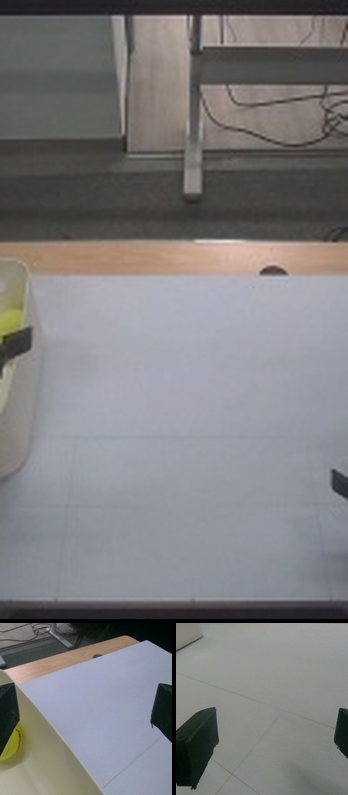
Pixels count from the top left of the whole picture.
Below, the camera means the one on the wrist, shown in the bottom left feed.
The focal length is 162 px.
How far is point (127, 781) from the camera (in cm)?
27.1
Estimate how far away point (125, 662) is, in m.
0.526
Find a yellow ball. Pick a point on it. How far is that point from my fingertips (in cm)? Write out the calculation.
Where the fingertips would meet: pixel (82, 698), depth ≈ 10.8 cm
Yellow ball: pixel (12, 745), depth ≈ 25.5 cm
Forward = object depth − fingertip depth = 25.5 − 10.8 = 14.7 cm
Right of the fingertips ≈ -10.4 cm
Down from the fingertips ≈ 6.7 cm
Total distance = √(forward² + right² + down²) = √(14.7² + (-10.4)² + 6.7²) = 19.2 cm
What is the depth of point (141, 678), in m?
0.480
